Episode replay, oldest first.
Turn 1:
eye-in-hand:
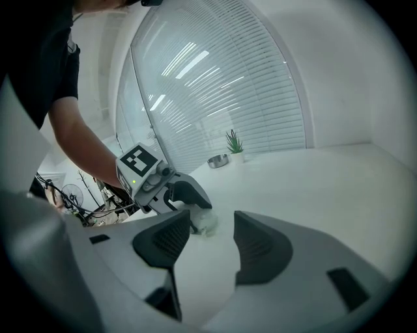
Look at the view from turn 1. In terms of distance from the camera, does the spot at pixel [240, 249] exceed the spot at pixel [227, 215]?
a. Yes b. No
b.
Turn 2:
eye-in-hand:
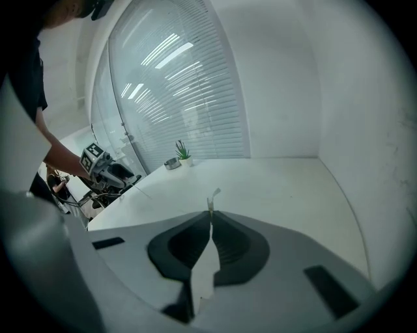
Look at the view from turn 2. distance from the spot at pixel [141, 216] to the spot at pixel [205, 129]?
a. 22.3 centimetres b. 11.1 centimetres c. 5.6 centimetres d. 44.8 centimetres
d.
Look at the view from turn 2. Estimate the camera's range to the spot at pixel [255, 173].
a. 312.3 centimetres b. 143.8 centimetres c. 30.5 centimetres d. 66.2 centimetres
c.
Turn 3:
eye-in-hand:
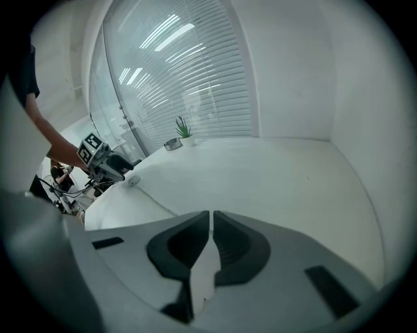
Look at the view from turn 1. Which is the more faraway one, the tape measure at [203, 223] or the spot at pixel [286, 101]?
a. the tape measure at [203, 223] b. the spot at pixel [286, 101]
b.
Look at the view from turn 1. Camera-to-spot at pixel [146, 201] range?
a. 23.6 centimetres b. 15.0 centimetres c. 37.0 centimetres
b.
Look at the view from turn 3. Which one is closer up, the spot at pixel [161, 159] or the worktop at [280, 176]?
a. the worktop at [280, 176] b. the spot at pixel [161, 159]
a.
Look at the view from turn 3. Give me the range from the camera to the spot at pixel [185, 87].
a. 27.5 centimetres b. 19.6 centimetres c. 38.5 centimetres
c.
